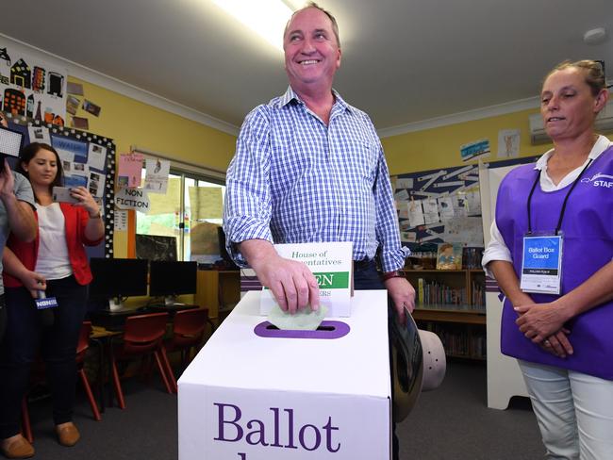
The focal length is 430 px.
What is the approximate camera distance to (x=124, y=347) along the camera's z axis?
3.27 meters

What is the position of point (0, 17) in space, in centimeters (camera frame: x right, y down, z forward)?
(-213, -148, 297)

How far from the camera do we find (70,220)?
2607 mm

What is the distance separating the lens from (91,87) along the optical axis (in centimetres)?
384

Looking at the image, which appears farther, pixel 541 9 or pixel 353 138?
pixel 541 9

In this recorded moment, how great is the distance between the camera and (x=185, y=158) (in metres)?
4.73

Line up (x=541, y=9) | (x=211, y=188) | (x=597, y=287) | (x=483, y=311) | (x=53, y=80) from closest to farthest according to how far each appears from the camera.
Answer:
1. (x=597, y=287)
2. (x=541, y=9)
3. (x=53, y=80)
4. (x=483, y=311)
5. (x=211, y=188)

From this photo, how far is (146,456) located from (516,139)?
4.52m

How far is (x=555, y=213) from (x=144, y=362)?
155 inches

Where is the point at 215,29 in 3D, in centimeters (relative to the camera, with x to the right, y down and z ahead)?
(-68, -150, 320)

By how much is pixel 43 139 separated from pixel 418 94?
3516 mm

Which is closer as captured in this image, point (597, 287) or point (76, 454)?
point (597, 287)

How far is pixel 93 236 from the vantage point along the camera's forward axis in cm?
261

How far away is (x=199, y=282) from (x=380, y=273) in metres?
3.65

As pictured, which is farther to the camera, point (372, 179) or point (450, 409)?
point (450, 409)

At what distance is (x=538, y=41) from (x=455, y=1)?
102 centimetres

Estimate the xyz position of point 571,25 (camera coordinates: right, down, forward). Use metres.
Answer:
(1.97, -1.52, 3.17)

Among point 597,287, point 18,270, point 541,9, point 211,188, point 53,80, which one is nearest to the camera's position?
point 597,287

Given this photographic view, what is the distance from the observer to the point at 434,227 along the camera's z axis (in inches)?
205

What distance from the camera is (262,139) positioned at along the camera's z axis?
1.02 meters

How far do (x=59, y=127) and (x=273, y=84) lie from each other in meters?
1.94

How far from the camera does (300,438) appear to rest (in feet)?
1.89

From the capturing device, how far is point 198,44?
3400mm
